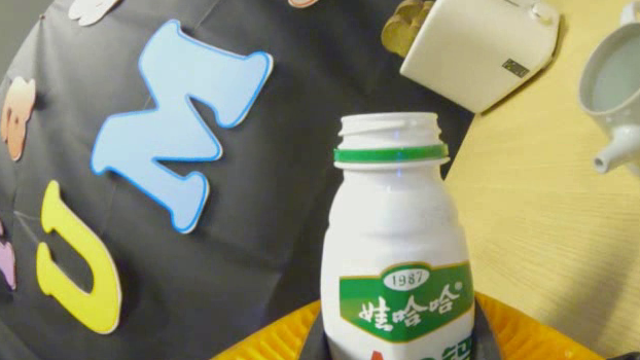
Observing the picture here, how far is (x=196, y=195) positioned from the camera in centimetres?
56.2

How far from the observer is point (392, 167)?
0.095m

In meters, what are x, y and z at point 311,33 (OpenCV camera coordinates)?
(-0.027, -0.303, 0.552)

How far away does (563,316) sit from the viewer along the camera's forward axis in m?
0.134

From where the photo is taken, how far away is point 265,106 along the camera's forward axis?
1.817ft

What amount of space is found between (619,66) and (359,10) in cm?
54.6

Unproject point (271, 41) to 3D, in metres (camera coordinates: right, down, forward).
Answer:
(-0.102, -0.285, 0.557)

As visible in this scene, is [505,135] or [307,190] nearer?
[505,135]

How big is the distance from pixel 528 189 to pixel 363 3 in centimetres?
50.6

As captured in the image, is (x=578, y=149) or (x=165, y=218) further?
(x=165, y=218)

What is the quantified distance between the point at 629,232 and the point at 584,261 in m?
0.036

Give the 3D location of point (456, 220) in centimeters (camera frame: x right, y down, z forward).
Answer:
(4.5, 1.6, 10.2)

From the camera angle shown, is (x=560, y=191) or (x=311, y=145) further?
(x=311, y=145)

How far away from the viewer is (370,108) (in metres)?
0.542

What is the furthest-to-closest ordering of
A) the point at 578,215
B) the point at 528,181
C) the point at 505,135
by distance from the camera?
the point at 505,135
the point at 528,181
the point at 578,215

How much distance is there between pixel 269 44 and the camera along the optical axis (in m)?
0.557

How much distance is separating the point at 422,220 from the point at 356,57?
1.710 feet

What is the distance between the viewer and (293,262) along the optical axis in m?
0.551

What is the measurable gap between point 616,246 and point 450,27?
315mm

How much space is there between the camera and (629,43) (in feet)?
0.285

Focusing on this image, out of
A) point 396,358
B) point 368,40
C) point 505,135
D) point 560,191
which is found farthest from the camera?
point 368,40

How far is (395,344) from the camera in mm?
94
